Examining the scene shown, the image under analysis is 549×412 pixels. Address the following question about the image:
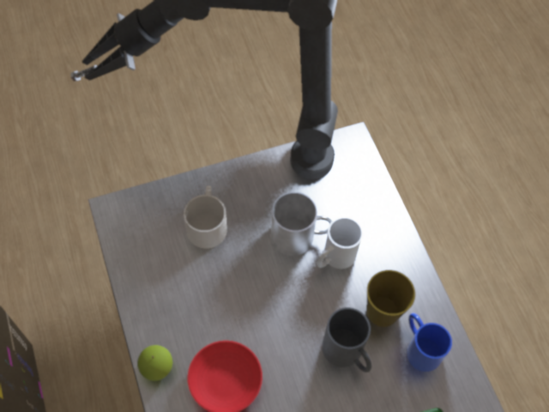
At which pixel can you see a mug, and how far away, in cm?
(343, 236), 155.1 cm

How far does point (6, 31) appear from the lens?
2.733 meters

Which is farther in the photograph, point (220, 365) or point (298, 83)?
point (298, 83)

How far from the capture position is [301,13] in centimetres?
120.7

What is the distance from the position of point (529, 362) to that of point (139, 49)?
146.1 cm

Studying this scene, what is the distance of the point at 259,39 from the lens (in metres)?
2.747

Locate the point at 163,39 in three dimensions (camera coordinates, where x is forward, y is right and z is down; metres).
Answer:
(2.734, -0.403, -0.602)

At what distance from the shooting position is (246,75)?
266.7 centimetres

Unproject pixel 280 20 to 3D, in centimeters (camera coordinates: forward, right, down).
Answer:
(279.5, 2.4, -68.8)

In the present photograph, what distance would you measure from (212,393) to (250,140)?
1.269 meters

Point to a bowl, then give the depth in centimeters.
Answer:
(225, 377), 141.9 centimeters

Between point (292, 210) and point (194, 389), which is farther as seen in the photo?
point (292, 210)

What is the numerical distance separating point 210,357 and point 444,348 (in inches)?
17.42

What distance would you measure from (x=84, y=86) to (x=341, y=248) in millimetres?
1500

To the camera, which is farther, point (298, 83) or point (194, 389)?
point (298, 83)

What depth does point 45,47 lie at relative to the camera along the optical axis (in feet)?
8.866

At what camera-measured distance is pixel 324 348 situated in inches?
56.04

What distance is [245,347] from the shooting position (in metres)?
1.420

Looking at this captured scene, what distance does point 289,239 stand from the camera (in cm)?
148.4
